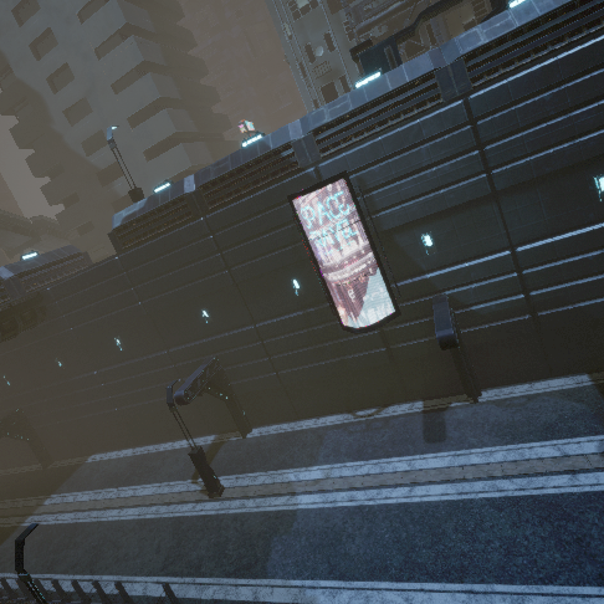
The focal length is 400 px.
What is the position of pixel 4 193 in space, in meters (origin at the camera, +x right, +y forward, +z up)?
(-55.69, 69.50, 20.40)

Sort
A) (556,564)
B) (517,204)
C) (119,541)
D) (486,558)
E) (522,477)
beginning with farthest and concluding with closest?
1. (119,541)
2. (517,204)
3. (522,477)
4. (486,558)
5. (556,564)

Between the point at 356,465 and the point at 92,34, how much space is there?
3748 centimetres

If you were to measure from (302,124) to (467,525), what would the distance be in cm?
1591

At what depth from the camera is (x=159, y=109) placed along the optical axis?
3295 centimetres

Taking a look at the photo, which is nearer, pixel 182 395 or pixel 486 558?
pixel 486 558

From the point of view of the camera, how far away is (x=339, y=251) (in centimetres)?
1793

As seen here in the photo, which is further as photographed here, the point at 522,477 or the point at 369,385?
the point at 369,385

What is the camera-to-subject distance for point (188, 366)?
2254 centimetres

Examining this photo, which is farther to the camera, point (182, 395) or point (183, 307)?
point (183, 307)

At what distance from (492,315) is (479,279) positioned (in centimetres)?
167

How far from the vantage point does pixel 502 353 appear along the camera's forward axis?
17858 mm

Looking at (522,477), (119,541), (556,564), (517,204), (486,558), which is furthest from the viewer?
(119,541)

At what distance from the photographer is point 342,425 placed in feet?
66.2

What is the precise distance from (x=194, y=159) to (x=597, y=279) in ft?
96.4

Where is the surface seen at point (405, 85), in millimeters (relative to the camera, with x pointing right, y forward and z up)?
(3918, 15011, 8303)

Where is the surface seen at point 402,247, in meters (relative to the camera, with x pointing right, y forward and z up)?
(4.21, 17.19, 2.36)

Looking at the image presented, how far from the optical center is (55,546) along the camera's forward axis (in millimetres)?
19995

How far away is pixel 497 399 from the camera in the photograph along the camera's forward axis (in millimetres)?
17745

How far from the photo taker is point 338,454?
60.2 ft

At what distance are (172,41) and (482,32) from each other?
33888 mm

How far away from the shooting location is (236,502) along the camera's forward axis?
17.9 meters

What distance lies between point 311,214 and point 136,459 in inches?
755
